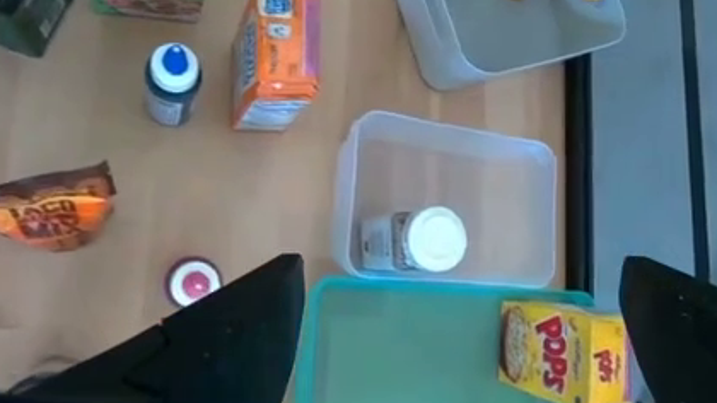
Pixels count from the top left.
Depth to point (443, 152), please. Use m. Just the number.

0.511

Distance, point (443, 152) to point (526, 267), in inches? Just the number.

5.4

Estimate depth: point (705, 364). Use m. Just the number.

0.076

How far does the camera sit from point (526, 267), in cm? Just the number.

52.6

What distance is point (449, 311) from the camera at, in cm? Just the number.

49.6

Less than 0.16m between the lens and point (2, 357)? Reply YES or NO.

NO.

